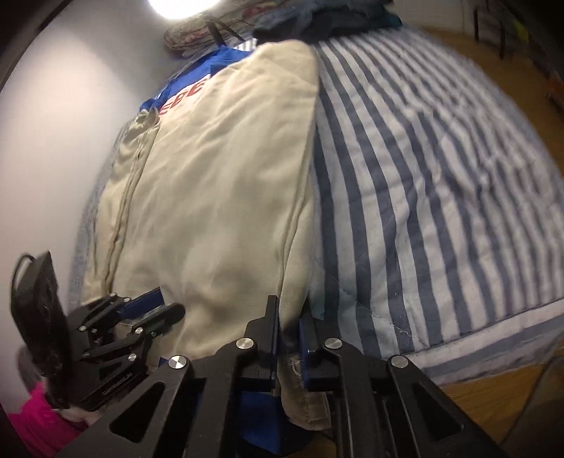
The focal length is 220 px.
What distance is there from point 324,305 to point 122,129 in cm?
93.7

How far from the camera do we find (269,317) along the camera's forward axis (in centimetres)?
10.4

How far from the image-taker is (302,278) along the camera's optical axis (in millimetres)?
125

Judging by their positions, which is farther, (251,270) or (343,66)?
(343,66)

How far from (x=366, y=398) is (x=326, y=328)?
4.8 centimetres

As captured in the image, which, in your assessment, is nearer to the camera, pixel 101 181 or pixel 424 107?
pixel 424 107

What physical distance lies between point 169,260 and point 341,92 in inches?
10.28

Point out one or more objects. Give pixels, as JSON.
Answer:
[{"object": "garment", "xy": [219, 194]}, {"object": "pale wall", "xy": [53, 140]}]

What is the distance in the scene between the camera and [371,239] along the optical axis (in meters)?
0.14

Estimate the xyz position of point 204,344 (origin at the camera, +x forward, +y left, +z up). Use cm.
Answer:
(14.7, 6.0, -7.8)

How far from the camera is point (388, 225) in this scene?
0.457 ft

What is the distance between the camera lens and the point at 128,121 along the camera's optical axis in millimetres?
617

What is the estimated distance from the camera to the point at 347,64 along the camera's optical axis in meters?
0.22

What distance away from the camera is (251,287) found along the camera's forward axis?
0.15 m

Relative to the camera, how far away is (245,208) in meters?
0.17

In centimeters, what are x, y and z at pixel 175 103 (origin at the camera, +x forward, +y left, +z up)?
(38.0, 24.6, 31.8)

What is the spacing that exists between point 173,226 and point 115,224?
175 mm

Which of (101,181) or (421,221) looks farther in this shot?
(101,181)
